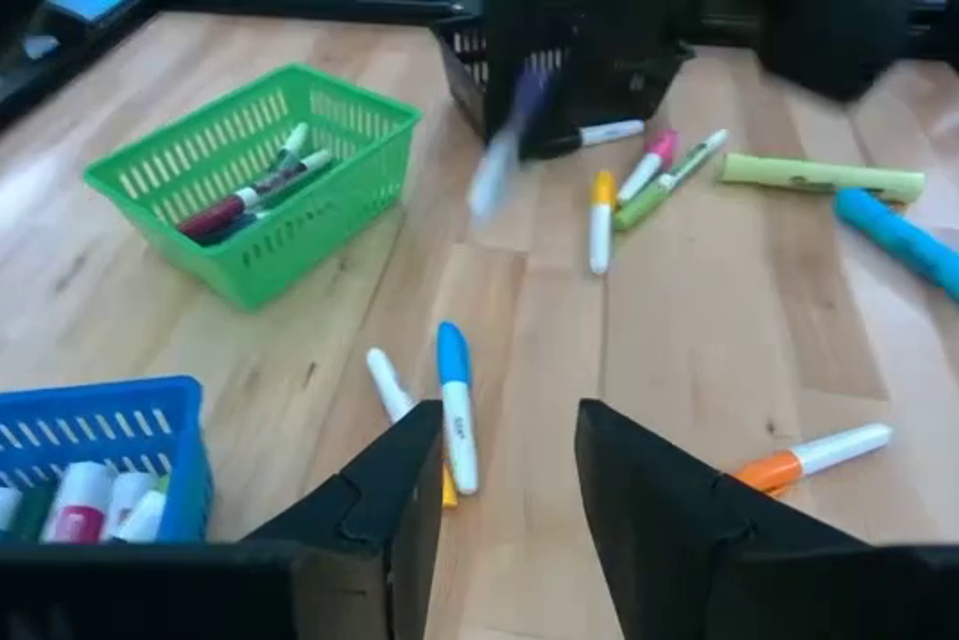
Passing an item from the spot of the blue-capped marker near column 454, row 373 to the spot of the orange-capped white marker near column 603, row 185, which image direction does it move: left or right?
=> right
Which direction, left or right, in the image should the orange-capped white marker near column 603, row 185 be carried to place it onto the blue-capped marker near column 454, row 373?
=> left
